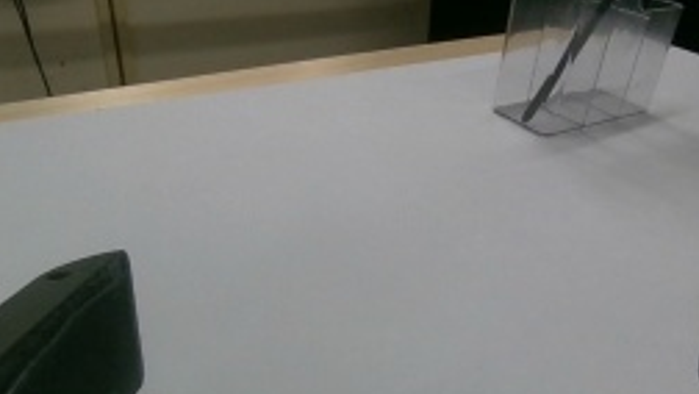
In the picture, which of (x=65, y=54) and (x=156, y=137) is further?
(x=65, y=54)

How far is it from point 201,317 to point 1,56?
53.27 inches

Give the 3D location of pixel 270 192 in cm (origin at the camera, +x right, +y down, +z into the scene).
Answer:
(-4.5, -0.2, 34.7)

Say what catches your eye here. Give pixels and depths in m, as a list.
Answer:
- box (636, 54): 0.444 m

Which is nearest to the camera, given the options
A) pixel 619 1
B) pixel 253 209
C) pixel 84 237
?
pixel 84 237

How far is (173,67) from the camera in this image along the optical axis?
5.264 feet

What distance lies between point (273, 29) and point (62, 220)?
4.810 ft

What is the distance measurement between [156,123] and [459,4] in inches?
49.89

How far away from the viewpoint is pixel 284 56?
1756 millimetres

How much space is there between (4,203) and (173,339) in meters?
0.148

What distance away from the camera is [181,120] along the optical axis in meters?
0.424

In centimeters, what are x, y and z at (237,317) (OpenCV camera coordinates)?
(-4.8, 5.2, 25.5)

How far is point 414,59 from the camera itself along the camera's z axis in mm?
638

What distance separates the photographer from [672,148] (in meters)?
0.433

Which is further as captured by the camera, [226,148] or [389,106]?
[389,106]

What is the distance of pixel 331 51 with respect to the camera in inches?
71.92

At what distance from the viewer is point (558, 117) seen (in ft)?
1.429

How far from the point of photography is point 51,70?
1.435m
